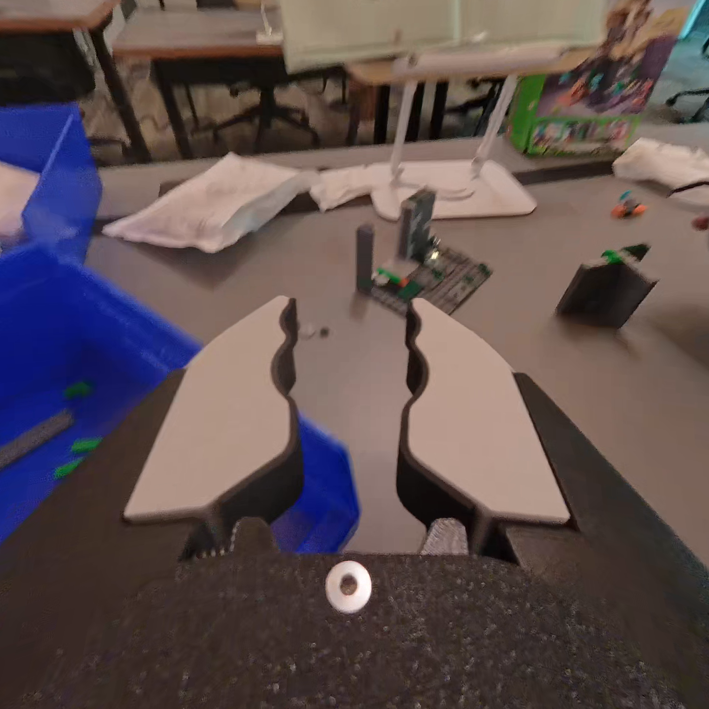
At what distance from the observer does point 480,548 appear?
68 millimetres

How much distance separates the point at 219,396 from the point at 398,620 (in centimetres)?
5.6

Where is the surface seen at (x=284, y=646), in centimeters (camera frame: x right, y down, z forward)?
(-0.8, 3.4, 4.6)

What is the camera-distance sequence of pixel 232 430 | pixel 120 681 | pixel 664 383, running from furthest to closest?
1. pixel 664 383
2. pixel 232 430
3. pixel 120 681

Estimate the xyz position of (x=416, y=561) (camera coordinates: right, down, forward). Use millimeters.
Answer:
(9, 28, 54)

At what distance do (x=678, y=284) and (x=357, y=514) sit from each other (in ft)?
1.475

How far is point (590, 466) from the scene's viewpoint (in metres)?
0.072

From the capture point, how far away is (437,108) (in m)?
1.524

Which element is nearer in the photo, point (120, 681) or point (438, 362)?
point (120, 681)

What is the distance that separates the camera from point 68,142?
1.336ft

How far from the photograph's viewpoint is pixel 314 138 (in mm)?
2255

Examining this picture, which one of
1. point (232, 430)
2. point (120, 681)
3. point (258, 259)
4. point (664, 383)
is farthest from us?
point (258, 259)

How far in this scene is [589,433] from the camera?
29.7 cm

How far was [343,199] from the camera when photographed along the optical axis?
1.679 feet

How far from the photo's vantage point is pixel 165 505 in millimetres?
64

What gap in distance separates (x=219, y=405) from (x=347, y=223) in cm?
44.2

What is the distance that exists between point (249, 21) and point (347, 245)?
1766mm

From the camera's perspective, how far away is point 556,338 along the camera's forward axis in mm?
360

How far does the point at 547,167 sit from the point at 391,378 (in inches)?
20.57

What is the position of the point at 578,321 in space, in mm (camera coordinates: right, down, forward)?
(226, -35, 375)

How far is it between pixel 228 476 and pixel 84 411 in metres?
0.297

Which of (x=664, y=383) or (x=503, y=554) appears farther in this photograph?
(x=664, y=383)
